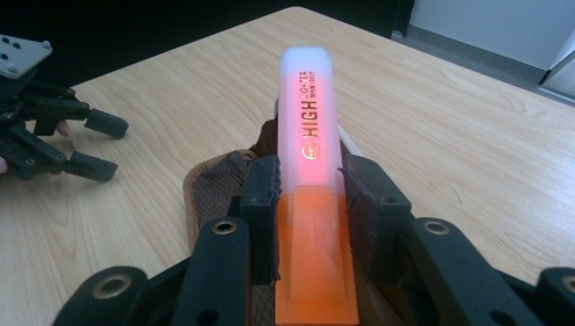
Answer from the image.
How far away does the spot at pixel (373, 78) sit from the point where this was shot? 403 millimetres
How far away does the spot at pixel (52, 171) sit from the point where this was shot? 266 millimetres
How far away does the spot at pixel (303, 222) sit from the point where this was shot? 87 millimetres
How far away does the spot at pixel (49, 231) sit from the point where this was shot? 264 millimetres
How far away does the spot at pixel (398, 246) sit from the point where this was shot? 74 millimetres
How far away does the spot at pixel (548, 254) sit from the point where this was shot? 222 millimetres
What's the range from the camera to the spot at pixel (229, 243)? 64 millimetres
